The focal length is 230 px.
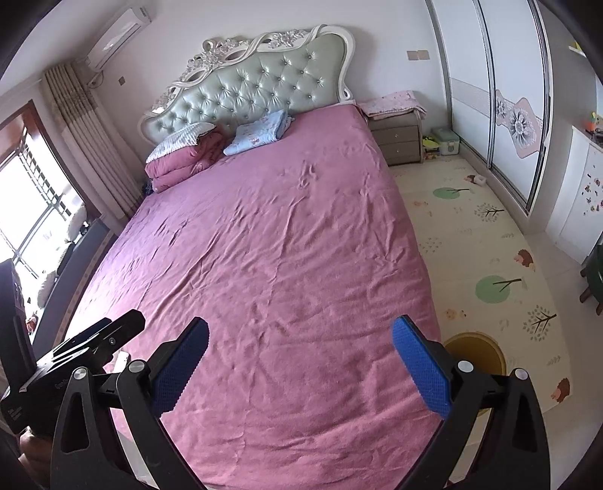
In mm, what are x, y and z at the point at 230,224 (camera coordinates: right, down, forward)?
(-270, -112, 870)

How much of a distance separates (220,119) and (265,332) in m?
1.863

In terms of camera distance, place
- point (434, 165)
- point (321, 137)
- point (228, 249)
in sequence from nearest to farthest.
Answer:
point (228, 249), point (321, 137), point (434, 165)

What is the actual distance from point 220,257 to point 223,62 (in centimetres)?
168.1

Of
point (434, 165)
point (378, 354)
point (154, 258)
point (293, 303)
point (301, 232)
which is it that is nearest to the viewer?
point (378, 354)

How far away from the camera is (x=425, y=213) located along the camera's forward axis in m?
1.233

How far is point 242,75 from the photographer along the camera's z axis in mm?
1386

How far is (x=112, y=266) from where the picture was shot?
44.39 inches

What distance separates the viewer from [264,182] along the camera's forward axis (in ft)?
3.311

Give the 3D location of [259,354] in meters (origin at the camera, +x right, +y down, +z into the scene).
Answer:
(-0.090, 0.224, 0.473)

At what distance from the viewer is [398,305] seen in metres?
0.451

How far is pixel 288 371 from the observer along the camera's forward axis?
16.79 inches

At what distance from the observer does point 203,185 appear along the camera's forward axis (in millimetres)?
1311

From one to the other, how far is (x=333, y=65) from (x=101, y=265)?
7.375 ft

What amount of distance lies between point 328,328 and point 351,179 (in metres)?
0.553

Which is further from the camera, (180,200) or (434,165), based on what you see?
(434,165)

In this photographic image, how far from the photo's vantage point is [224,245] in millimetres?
791

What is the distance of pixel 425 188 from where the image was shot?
137.3cm

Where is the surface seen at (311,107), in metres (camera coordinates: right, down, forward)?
(0.091, -1.140, 1.562)

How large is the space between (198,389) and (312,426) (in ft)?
0.958

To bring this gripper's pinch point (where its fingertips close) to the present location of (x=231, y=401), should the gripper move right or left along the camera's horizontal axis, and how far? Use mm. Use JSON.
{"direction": "left", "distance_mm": 150}

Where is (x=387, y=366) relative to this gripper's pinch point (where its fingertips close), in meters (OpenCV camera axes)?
(0.163, 0.175, 0.245)

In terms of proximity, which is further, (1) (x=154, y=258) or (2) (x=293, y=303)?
(1) (x=154, y=258)

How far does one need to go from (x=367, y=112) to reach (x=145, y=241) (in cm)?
168.9

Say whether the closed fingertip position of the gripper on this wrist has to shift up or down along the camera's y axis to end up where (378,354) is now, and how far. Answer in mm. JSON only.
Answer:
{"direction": "down", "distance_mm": 157}

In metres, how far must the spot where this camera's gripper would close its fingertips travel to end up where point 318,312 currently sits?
0.388

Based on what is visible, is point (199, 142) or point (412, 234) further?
point (199, 142)
